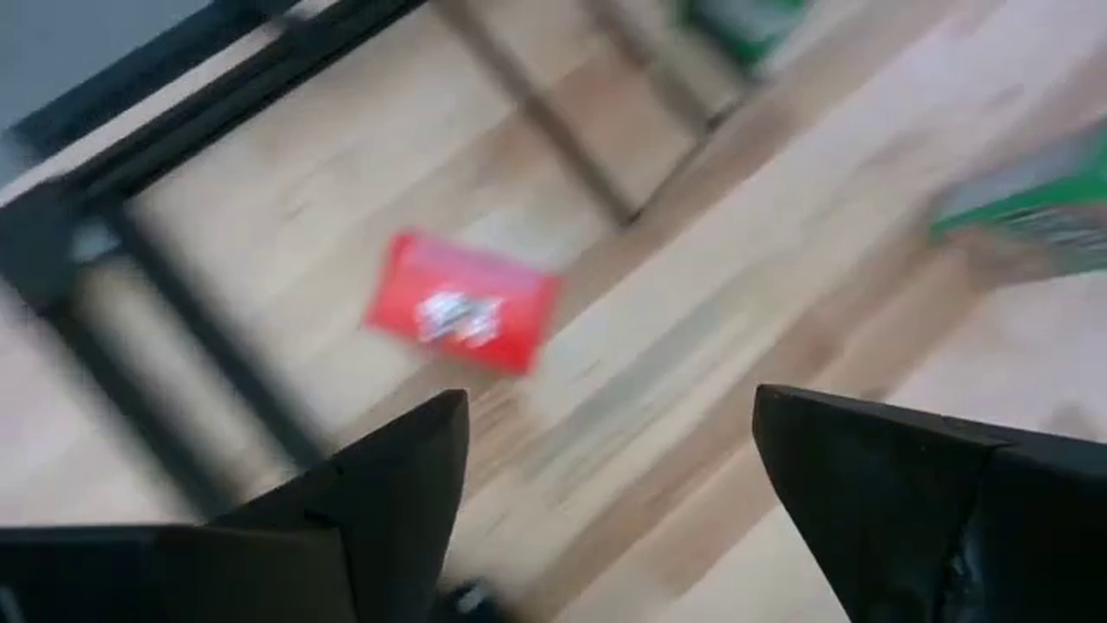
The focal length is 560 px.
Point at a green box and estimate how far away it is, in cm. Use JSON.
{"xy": [1024, 215], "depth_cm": 32.5}
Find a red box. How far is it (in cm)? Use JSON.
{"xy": [467, 301], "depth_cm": 22.7}
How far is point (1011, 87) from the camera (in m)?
0.42
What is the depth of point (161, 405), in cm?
31.0
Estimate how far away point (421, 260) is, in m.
0.23
